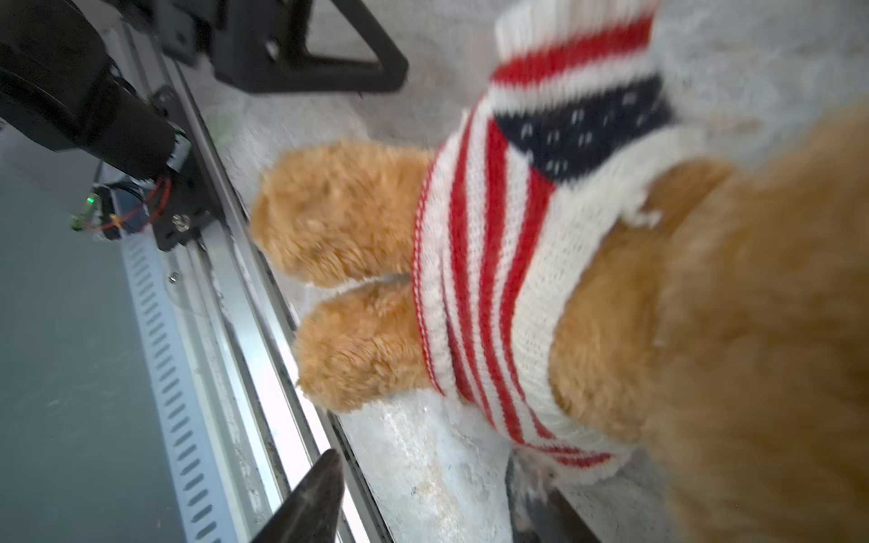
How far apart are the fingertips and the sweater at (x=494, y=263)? 2.5 inches.
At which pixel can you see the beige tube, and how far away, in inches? Can't see any beige tube.
